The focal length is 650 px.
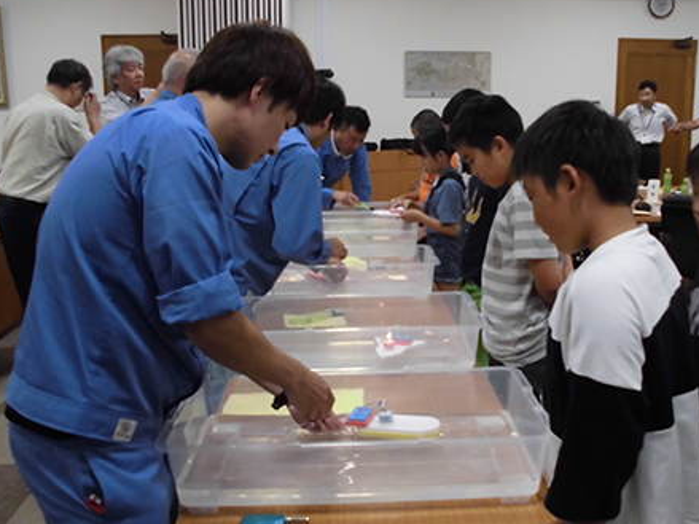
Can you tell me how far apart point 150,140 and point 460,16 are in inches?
248

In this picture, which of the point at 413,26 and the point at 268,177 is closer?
the point at 268,177

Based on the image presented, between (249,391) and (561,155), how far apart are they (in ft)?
2.46

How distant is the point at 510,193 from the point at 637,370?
0.83 m

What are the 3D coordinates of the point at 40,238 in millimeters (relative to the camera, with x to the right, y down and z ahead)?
(-438, -34, 955)

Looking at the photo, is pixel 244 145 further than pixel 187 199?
Yes

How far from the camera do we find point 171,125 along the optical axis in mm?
861

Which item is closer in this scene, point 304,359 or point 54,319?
point 54,319

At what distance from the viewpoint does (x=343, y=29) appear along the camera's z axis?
21.6 feet

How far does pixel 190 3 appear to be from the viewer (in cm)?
601

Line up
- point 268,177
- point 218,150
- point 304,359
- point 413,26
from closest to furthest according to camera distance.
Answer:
point 218,150 < point 304,359 < point 268,177 < point 413,26

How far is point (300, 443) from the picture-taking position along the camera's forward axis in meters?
1.00

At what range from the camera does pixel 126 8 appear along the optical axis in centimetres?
657

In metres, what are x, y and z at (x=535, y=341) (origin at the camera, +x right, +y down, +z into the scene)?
(0.48, 0.20, 1.62)

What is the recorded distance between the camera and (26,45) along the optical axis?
666cm

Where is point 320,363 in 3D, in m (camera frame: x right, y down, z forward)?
(-0.06, 0.22, 1.43)

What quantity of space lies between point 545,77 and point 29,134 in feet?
17.0

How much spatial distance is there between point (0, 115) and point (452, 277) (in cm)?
590

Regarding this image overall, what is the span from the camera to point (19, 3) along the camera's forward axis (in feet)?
21.6

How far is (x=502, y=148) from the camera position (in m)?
1.66

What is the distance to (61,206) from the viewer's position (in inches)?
36.3

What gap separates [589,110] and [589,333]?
327mm

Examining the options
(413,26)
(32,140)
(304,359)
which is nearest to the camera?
(304,359)
